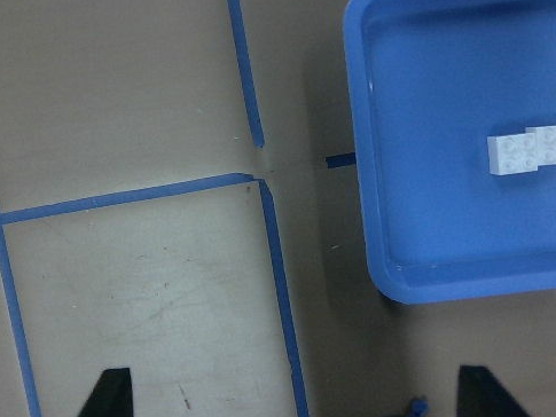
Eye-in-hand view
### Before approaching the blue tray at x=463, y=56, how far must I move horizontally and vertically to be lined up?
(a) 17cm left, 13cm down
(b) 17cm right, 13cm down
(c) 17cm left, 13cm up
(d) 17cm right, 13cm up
d

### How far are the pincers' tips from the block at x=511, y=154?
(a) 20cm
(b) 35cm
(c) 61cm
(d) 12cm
b

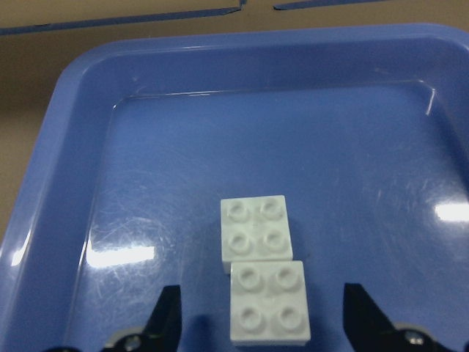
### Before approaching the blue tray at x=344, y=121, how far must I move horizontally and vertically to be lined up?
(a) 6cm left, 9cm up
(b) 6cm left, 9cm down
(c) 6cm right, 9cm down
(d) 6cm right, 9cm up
d

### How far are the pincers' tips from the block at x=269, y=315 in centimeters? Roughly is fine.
2cm

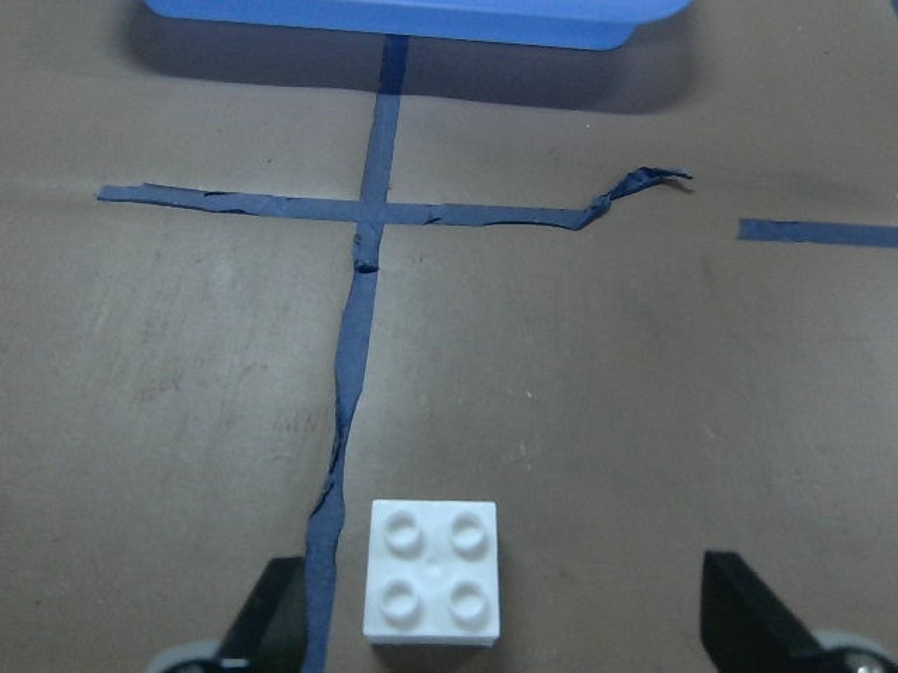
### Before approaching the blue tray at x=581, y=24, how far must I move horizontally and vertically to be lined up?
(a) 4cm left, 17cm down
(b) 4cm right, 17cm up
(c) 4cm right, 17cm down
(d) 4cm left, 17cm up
b

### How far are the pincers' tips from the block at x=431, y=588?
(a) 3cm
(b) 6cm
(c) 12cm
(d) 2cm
d

